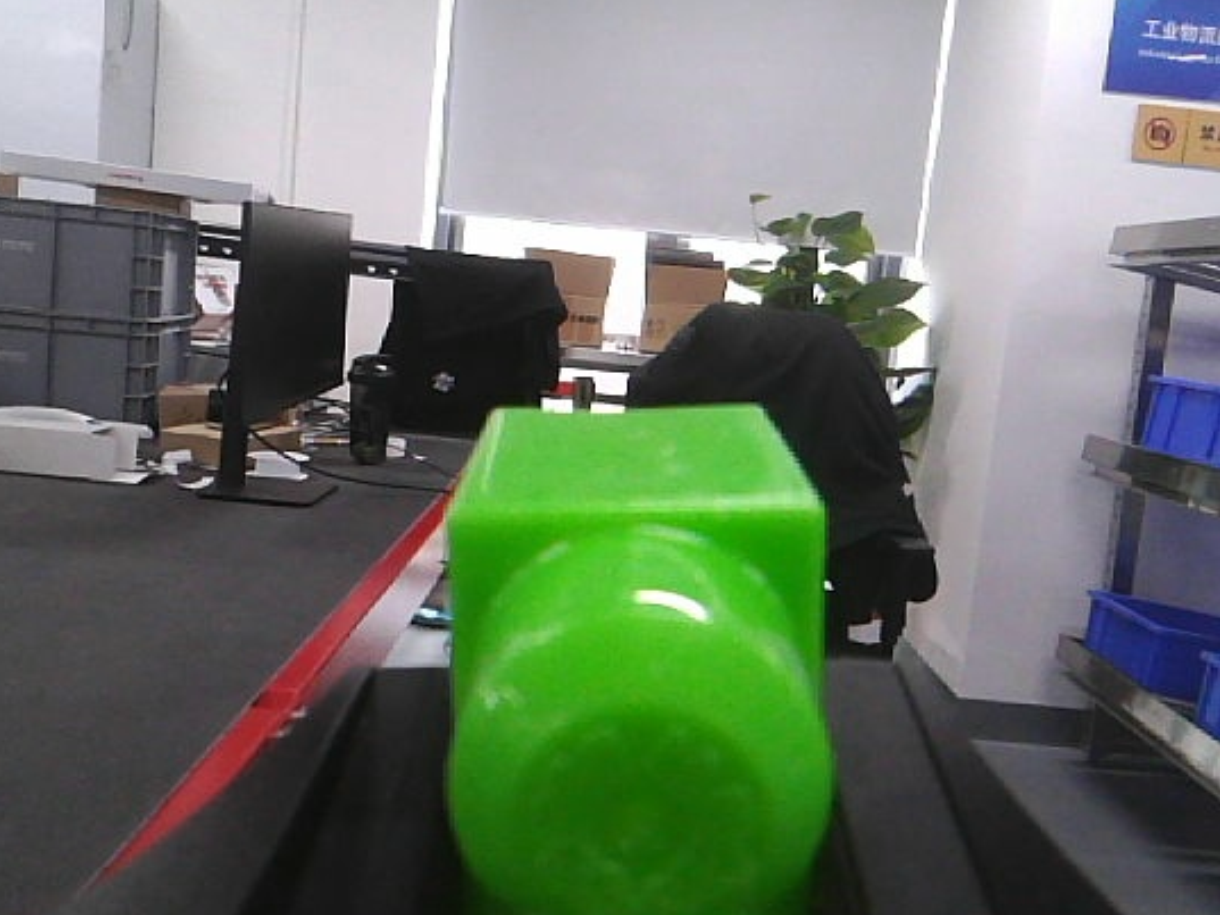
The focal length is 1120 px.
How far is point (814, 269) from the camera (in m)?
3.271
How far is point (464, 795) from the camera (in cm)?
8.1
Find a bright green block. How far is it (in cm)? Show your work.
Pixel: (644, 761)
Edge pixels: (454, 711), (818, 708)
Size in pixels = √((818 − 454)² + (711 − 708)²) = 364 px
Physical size ≈ 2.6 cm
Depth = focal length × physical size ÷ size in pixels = 1120 × 2.6 ÷ 364 = 8.0 cm
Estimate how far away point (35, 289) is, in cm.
202.8
